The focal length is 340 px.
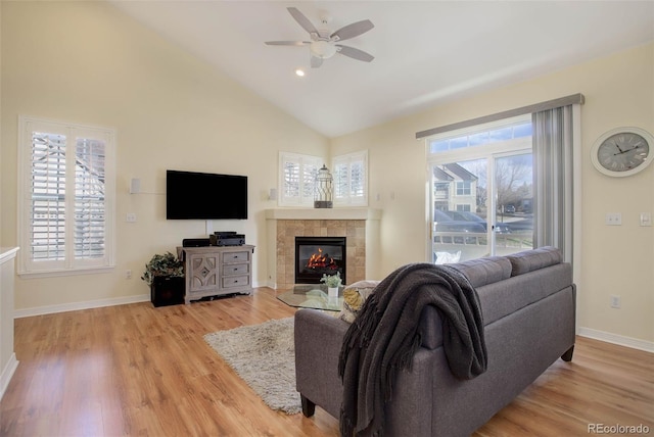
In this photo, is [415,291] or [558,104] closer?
[415,291]

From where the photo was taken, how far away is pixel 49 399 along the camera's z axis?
7.29ft

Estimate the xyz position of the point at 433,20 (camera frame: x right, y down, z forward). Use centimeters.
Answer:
(105, -194, 330)

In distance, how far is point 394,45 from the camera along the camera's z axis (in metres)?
3.76

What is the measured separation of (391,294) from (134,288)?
4.41m

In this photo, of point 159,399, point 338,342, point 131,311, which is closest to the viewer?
point 338,342

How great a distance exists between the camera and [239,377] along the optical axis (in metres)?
2.51

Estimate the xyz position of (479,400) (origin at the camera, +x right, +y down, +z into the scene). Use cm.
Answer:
(77, 92, 169)

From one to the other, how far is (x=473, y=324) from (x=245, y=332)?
2.55 m

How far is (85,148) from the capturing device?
169 inches

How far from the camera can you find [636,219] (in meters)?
3.06

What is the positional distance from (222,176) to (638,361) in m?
5.20

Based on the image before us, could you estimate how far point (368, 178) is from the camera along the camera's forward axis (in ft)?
19.1

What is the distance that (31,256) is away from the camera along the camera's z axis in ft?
13.1

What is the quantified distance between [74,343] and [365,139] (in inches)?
189

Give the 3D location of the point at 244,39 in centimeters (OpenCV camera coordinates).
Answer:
(-106, -231, 434)

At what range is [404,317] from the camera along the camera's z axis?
138 cm

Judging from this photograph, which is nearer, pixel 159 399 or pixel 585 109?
pixel 159 399

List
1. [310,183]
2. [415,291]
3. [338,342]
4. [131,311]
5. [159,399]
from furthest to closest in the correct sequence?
[310,183], [131,311], [159,399], [338,342], [415,291]

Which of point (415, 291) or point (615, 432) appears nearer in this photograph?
point (415, 291)

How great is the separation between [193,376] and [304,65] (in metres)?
3.92

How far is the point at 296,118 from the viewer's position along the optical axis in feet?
20.0

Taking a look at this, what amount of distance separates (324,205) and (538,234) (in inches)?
124
